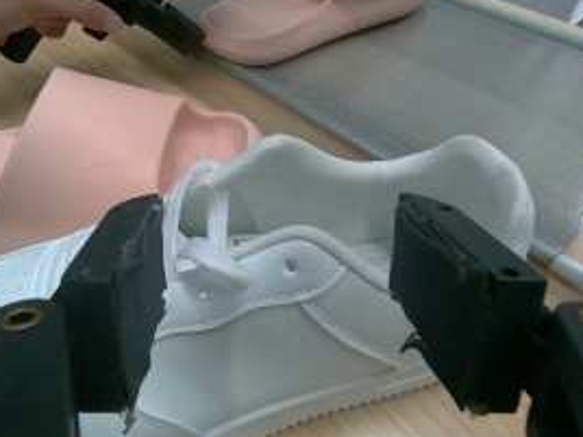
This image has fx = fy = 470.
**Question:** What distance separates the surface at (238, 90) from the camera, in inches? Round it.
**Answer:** 15

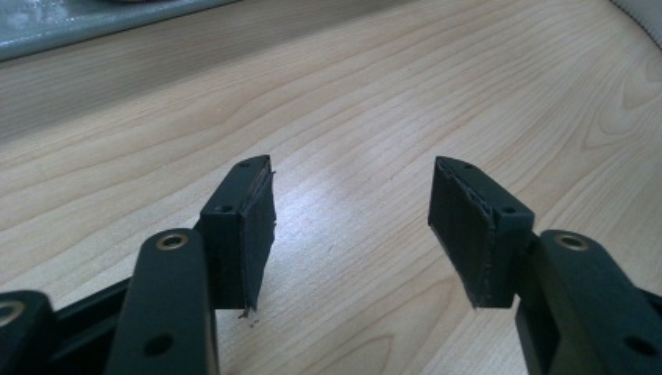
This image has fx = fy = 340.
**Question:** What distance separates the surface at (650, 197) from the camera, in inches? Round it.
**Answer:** 8

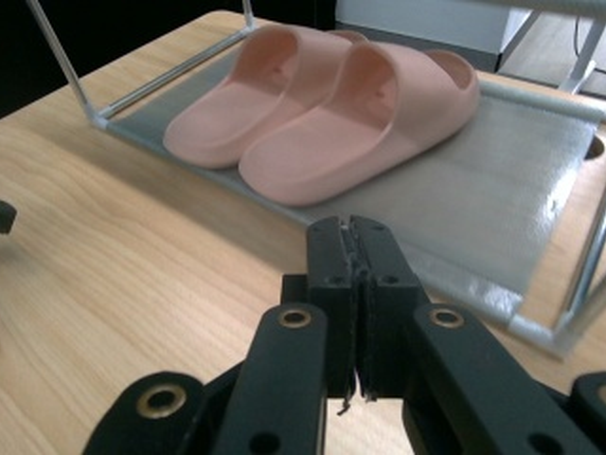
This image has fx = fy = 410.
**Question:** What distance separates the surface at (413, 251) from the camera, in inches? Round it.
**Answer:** 12

